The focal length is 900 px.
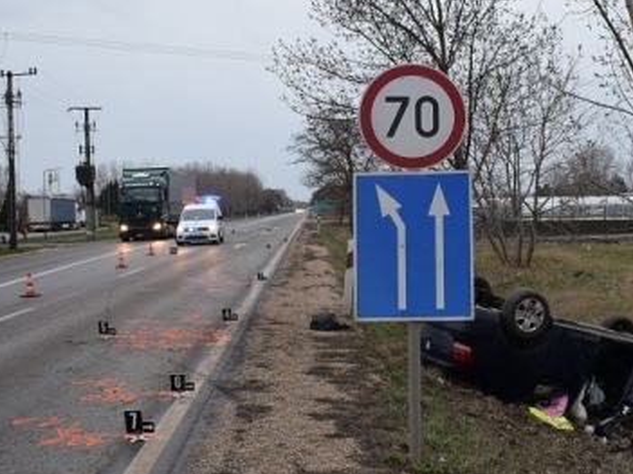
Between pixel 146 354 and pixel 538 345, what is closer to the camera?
pixel 538 345

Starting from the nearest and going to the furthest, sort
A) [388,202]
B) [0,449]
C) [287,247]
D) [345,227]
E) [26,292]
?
[388,202]
[0,449]
[26,292]
[287,247]
[345,227]

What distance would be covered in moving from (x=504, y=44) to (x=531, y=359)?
850 centimetres

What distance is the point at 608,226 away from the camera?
47.7 meters

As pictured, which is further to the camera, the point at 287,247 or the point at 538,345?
the point at 287,247

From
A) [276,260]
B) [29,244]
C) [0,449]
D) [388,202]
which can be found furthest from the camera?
[29,244]

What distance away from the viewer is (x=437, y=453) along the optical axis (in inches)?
232

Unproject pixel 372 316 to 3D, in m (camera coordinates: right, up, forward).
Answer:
(0.33, -0.46, 5.18)

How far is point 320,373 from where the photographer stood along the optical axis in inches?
349

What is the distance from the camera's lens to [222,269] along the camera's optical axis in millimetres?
23829

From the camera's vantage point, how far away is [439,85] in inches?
204

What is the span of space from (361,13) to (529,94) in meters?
4.79

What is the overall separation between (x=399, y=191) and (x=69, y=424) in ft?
11.0

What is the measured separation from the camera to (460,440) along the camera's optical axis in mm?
6312

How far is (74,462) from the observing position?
6003 mm

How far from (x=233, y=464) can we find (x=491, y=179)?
15.0 m

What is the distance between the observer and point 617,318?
9670 mm

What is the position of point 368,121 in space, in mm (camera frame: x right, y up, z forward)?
(312, 677, 5284)

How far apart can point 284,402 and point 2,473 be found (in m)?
2.36

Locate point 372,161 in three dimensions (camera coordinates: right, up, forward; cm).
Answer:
(157, 210, 2491)

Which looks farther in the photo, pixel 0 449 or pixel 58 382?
pixel 58 382

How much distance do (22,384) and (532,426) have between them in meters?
4.67

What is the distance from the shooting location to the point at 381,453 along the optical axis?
19.1ft
